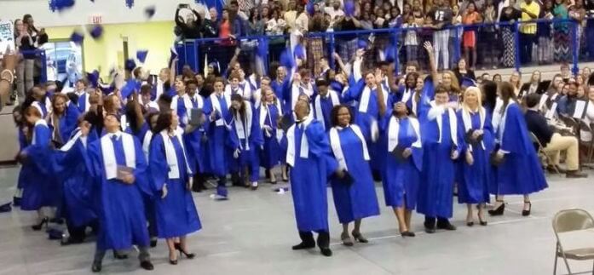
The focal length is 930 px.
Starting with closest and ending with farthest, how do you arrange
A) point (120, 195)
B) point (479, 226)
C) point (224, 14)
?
point (120, 195)
point (479, 226)
point (224, 14)

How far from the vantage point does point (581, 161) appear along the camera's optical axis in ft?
50.2

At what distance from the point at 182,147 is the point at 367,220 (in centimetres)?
304

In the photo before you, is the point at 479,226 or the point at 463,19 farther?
the point at 463,19

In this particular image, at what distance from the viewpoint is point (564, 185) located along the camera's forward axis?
45.2 ft

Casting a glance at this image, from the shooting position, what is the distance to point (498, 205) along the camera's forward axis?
11.8m

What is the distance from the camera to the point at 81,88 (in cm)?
1528

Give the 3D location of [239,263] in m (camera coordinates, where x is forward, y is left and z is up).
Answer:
(9.73, 0.61, -1.32)

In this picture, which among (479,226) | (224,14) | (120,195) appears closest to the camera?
(120,195)

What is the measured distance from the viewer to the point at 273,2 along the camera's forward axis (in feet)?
64.6

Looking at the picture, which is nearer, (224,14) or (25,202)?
(25,202)

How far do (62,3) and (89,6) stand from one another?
192cm

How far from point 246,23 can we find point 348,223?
9.04 meters

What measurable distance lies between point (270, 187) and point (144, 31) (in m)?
9.12

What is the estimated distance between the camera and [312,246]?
10211 millimetres

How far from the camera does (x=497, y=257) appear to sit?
955 cm

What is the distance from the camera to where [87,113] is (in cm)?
1021

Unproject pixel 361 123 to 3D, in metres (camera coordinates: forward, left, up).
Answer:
(13.74, -0.96, 0.20)

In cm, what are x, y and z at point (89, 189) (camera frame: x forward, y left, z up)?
(977, 217, -55)

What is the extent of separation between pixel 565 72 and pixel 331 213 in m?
7.22

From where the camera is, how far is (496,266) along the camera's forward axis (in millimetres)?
9211

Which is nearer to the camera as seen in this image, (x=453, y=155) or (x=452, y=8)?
(x=453, y=155)

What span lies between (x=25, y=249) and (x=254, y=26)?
8.90 meters
